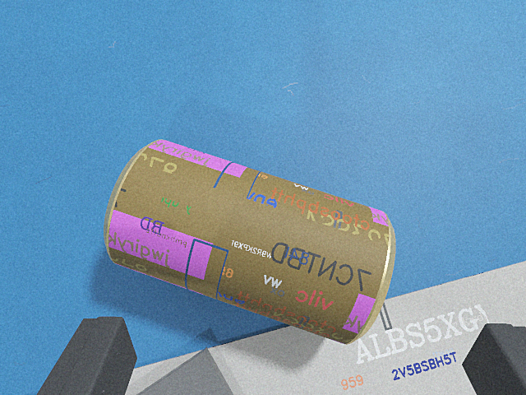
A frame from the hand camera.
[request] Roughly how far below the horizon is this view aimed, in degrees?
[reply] 76
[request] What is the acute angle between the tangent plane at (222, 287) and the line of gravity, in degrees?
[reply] 37
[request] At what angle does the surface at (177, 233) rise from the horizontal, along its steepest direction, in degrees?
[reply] 20
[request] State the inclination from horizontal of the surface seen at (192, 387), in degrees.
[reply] 0
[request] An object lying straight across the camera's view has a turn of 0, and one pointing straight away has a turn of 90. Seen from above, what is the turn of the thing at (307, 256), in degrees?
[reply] 19
